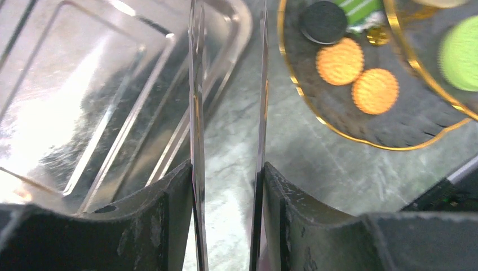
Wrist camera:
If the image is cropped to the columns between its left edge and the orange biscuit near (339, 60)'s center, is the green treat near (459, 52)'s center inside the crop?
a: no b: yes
a
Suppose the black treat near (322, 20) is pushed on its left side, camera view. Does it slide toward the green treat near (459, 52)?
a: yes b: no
a
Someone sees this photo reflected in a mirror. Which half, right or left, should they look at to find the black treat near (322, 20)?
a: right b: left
b
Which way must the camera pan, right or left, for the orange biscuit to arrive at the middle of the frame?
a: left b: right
b
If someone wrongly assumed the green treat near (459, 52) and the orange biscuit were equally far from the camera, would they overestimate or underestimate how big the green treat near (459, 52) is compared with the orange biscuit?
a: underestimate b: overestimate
b
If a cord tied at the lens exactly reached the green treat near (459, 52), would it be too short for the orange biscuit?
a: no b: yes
b
